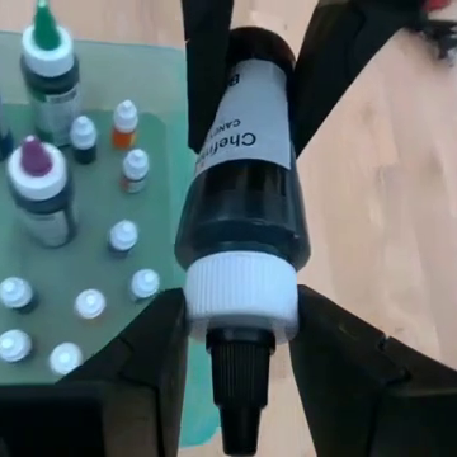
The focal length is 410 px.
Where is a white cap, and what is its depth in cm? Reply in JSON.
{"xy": [66, 354], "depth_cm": 23.1}
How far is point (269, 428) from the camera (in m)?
0.281
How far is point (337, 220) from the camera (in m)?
0.354
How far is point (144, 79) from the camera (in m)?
0.300
